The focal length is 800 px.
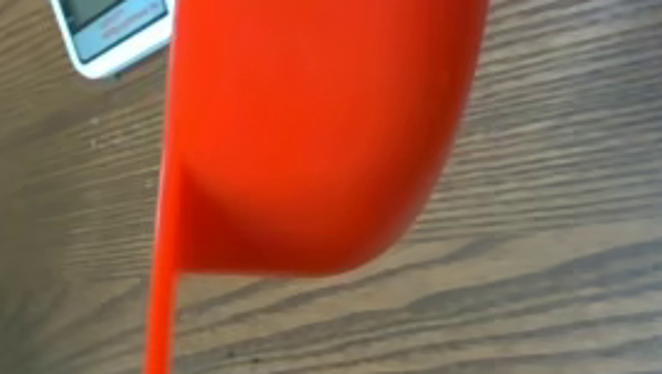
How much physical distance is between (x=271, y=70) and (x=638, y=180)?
0.535 ft

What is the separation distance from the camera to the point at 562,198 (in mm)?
245

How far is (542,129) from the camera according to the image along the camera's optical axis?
0.25 m

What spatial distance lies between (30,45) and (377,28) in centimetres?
36.1

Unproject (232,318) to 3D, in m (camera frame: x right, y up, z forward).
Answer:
(-0.042, -0.056, 0.339)

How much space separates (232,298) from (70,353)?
0.14 meters

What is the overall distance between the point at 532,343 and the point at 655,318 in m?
0.04

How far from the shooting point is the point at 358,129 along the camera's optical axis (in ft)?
0.32

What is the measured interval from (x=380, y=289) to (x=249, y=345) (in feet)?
0.24

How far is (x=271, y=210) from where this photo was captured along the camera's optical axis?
0.10m

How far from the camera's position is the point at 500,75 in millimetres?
253

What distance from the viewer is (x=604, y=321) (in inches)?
9.49

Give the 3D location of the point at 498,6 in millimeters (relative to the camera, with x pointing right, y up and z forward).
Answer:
(46, 51, 251)

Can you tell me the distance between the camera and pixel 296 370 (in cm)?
31.7

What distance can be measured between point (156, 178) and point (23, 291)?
0.15 meters

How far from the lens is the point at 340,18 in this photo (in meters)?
0.10

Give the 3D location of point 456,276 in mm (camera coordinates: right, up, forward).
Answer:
(39, -30, 269)

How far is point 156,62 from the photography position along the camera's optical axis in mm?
349
